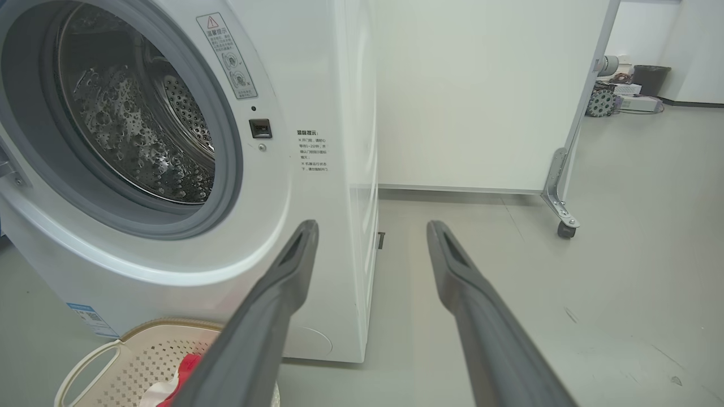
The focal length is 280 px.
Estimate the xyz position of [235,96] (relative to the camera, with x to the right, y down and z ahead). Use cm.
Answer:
(-13.3, -13.5, 28.8)

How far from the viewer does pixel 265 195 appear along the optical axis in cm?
34.9

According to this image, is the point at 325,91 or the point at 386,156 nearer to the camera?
the point at 325,91

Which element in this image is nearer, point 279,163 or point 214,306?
point 279,163

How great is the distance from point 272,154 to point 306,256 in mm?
257

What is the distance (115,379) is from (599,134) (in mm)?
2397

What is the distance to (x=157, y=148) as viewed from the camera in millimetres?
635

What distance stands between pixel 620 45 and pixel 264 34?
3399 mm

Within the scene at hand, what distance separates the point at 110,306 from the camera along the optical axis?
1.631ft

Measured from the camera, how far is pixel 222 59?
269 mm

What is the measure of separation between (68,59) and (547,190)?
3.973ft

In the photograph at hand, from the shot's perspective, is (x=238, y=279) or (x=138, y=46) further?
(x=138, y=46)

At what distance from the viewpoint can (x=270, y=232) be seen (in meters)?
0.375

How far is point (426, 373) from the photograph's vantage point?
0.527m

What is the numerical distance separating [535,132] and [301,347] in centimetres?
89.5

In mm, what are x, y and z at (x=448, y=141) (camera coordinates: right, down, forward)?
(283, -272, 898)

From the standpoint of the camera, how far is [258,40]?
0.245 metres

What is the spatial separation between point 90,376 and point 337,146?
68.8 cm

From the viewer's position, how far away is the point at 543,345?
1.835 feet

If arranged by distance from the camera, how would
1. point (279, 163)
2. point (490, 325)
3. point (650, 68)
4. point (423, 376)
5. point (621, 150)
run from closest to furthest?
point (490, 325) → point (279, 163) → point (423, 376) → point (621, 150) → point (650, 68)

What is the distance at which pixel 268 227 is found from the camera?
14.65 inches

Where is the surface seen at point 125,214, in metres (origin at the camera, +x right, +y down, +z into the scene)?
(-0.356, -0.015, 0.403)

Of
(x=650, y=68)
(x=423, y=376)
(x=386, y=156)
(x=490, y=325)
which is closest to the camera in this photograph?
(x=490, y=325)
